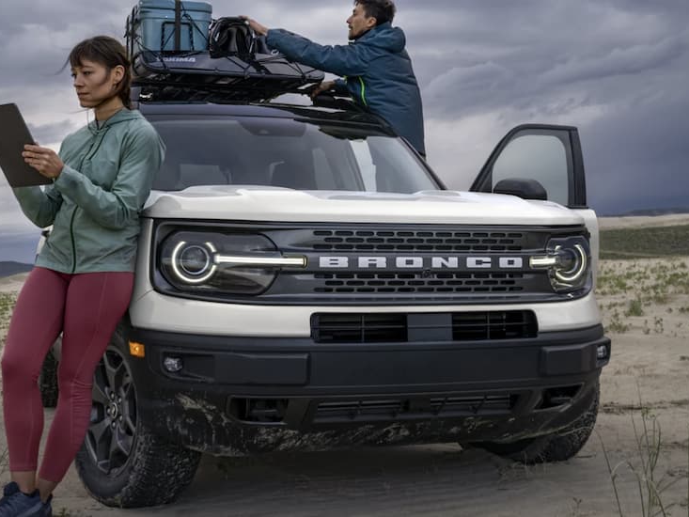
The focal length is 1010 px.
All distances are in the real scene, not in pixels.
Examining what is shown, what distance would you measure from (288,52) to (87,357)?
12.0 feet

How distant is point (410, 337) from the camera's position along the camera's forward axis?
4102 mm

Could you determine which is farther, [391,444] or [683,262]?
[683,262]

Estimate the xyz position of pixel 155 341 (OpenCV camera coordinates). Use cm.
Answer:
(-75, 33, 401)

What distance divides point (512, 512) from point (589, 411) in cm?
80

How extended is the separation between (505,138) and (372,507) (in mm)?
2080

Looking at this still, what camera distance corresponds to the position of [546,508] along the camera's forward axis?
4.73 m

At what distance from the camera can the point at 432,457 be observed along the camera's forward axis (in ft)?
19.3

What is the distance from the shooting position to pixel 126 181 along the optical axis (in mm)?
4074

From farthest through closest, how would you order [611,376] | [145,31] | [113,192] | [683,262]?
[683,262]
[611,376]
[145,31]
[113,192]

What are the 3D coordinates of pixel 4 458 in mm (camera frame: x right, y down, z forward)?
(-1960, 1151, 5746)

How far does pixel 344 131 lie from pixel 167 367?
8.21 feet

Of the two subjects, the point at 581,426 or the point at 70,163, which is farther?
the point at 581,426

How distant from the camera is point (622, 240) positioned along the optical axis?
7537cm

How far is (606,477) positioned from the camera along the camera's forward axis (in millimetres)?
5305

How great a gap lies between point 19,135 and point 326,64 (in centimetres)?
373

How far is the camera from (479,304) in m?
4.27

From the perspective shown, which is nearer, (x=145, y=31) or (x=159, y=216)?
(x=159, y=216)

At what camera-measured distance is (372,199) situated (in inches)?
173

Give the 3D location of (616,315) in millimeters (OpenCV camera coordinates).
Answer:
(3935, 825, 14857)

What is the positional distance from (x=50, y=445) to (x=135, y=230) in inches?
38.5

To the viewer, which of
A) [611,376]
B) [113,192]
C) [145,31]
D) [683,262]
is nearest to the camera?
[113,192]

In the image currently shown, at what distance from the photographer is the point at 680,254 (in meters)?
60.8
